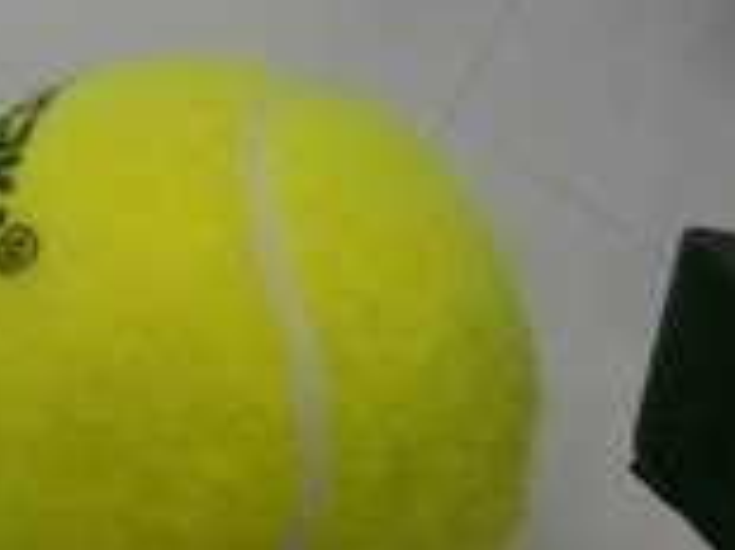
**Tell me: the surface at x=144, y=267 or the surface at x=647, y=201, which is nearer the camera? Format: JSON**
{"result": "surface at x=144, y=267"}

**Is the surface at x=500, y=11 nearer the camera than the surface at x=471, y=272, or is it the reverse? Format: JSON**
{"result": "surface at x=471, y=272"}

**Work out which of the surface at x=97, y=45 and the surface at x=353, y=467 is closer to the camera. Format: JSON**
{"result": "surface at x=353, y=467"}

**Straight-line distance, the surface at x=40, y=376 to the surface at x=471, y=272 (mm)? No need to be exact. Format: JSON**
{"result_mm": 36}

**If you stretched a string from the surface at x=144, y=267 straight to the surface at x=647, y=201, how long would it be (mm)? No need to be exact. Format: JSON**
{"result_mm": 127}

